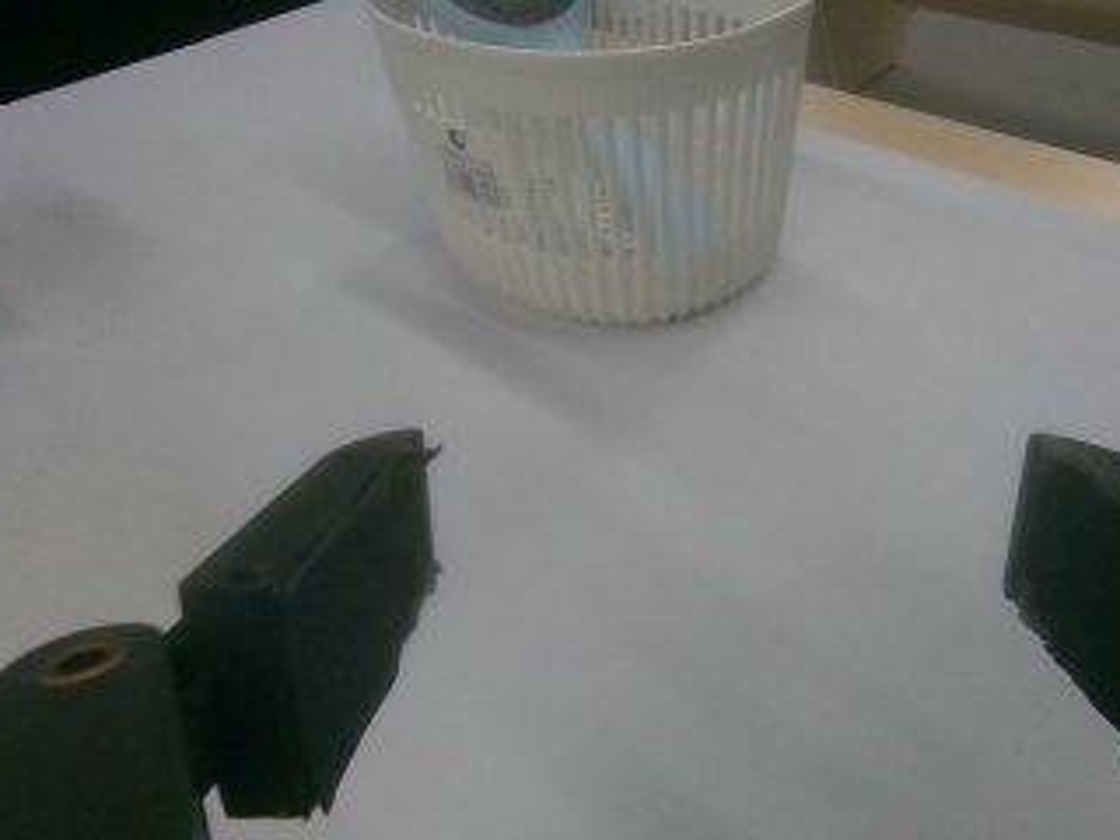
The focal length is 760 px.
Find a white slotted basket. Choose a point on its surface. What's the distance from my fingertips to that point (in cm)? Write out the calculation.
Where the fingertips would meet: pixel (709, 464), depth ≈ 11.2 cm
White slotted basket: pixel (603, 148), depth ≈ 23.0 cm
Forward = object depth − fingertip depth = 23.0 − 11.2 = 11.8 cm
Right of the fingertips ≈ -2.3 cm
Down from the fingertips ≈ -8.9 cm
Total distance = √(forward² + right² + down²) = √(11.8² + (-2.3)² + (-8.9)²) = 15.0 cm
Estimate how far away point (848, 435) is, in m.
0.244
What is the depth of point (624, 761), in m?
0.175
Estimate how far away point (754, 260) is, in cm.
28.7
